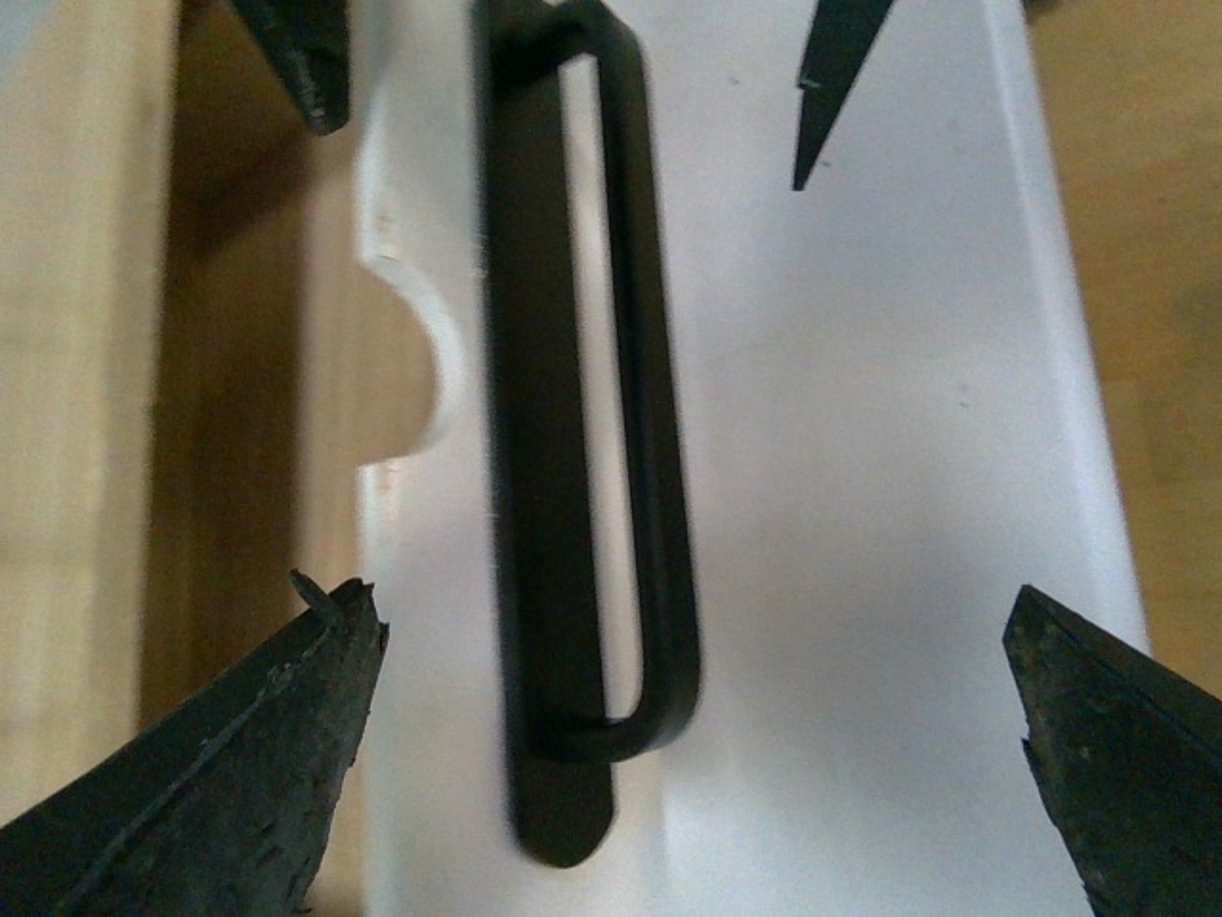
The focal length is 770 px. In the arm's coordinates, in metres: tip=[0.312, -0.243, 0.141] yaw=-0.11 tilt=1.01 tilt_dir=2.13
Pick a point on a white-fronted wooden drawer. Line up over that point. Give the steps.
White-fronted wooden drawer: pixel (837, 474)
Where the gripper would land: (1069, 633)
Error right in the image ~ -0.077 m
Error up in the image ~ 0.062 m
Image right, in the arm's axes = (cos(yaw), sin(yaw)) = (cos(-0.11), sin(-0.11)) = (0.994, -0.110)
Image up, in the arm's axes = (-sin(yaw), cos(yaw)) = (0.110, 0.994)
Move = error right * image right + error up * image up = -0.077 * (0.994, -0.110) + 0.062 * (0.110, 0.994) = (-0.070, 0.070) m
Goal = tip + move = (0.312, -0.243) + (-0.070, 0.070) = (0.242, -0.173) m
Length of the move = sqrt((-0.070)**2 + 0.070**2) = 0.099 m
Lined up already (within 0.02 m)? 0.099 >= 0.02, so no
